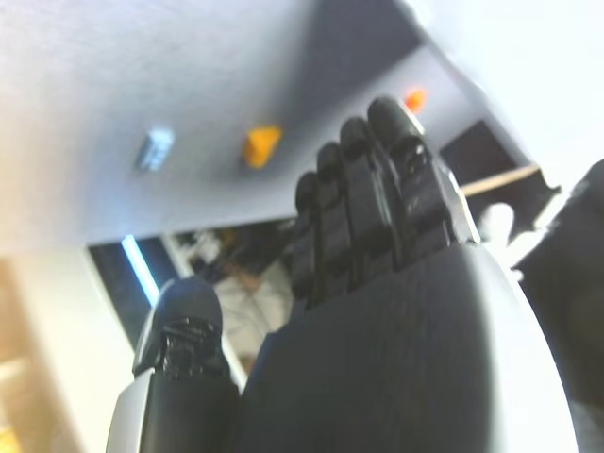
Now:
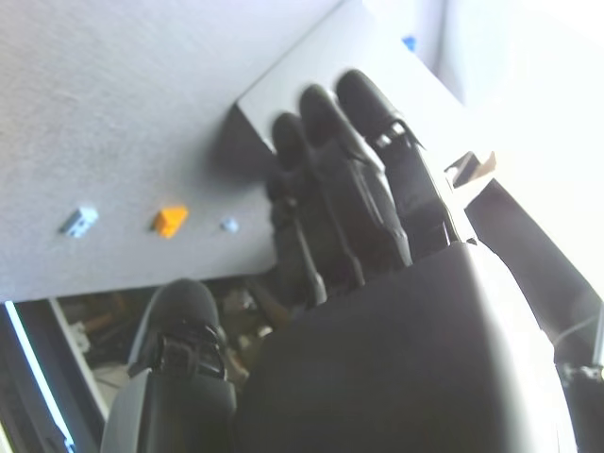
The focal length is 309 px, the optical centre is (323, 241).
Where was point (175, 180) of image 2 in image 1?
[260, 87]
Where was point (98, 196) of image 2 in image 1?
[168, 114]
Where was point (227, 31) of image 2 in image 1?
out of view
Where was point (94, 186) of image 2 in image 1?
[159, 98]
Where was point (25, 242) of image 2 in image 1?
[99, 176]
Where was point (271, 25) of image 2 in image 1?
out of view
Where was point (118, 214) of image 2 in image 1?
[197, 139]
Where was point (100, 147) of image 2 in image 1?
[152, 32]
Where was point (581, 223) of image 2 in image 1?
out of view
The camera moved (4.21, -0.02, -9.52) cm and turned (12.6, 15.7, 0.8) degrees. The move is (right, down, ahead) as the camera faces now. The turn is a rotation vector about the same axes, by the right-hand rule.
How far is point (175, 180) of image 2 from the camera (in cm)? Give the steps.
Match in image 1: (260, 87)
Lens distortion: small
Without the rotation = (260, 87) rotated by (-12.6, -15.7, -0.8) degrees = (172, 156)
Shift in y = 156 - 180 = -24 px
Pixels from centre = 156 - 241 = -85 px
Depth = (focal length · move down - pixels from centre · move ahead) / shift = (309 · (-0.02) - (-85) · (-9.52)) / (-24) = (-6.18 - 809.2) / (-24) = -815.38 / (-24) = 34.0 cm
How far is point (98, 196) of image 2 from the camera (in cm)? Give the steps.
Match in image 1: (168, 114)
Lens distortion: small
Without the rotation = (168, 114) rotated by (-12.6, -15.7, -0.8) degrees = (57, 174)
Shift in x = 57 - 98 = -41 px
Pixels from centre = 57 - 323 = -266 px
Depth = (focal length · move right - pixels from centre · move ahead) / shift = (309 · 4.21 - (-266) · (-9.52)) / (-41) = (1300.89 - 2532.32) / (-41) = -1231.43 / (-41) = 30.0 cm
